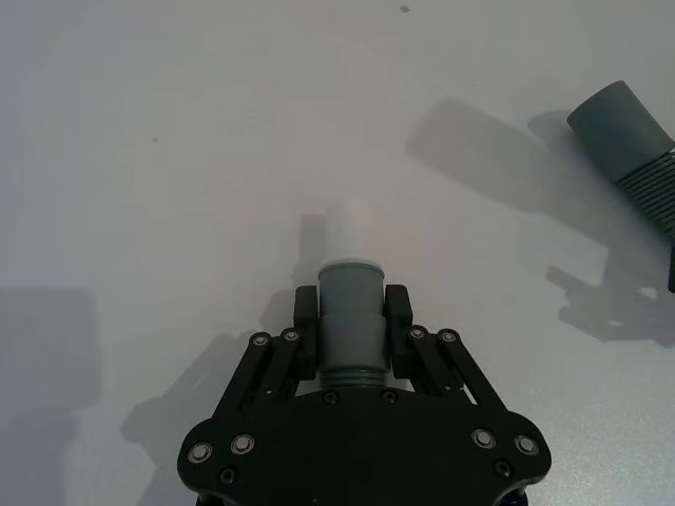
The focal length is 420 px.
Prompt: Camera-to-surface at (x=458, y=77) range? Use a full sentence.
Response: The camera depth at the surface at (x=458, y=77) is 0.214 m.

Prompt: Camera-to-white stub located at (x=352, y=233) range? Use a full sentence.
Response: The camera depth at the white stub located at (x=352, y=233) is 0.170 m.

Prompt: Camera-to-surface at (x=114, y=267) range? Use a full sentence.
Response: The camera depth at the surface at (x=114, y=267) is 0.150 m.

Prompt: Camera-to-surface at (x=411, y=212) range? Use a full sentence.
Response: The camera depth at the surface at (x=411, y=212) is 0.181 m.

Prompt: Camera-to-surface at (x=71, y=98) range? Use a full sentence.
Response: The camera depth at the surface at (x=71, y=98) is 0.172 m.

Prompt: Camera-to-surface at (x=201, y=336) range? Use a full sentence.
Response: The camera depth at the surface at (x=201, y=336) is 0.147 m.

Prompt: Distance of the surface at (x=464, y=169) relative to the white stub located at (x=352, y=233)? Use a full sentence.
Response: The segment joining the white stub located at (x=352, y=233) and the surface at (x=464, y=169) has a length of 0.065 m.

Prompt: Depth to the surface at (x=79, y=186), please. Use a full sentence.
Response: The range from the camera to the surface at (x=79, y=186) is 0.158 m.

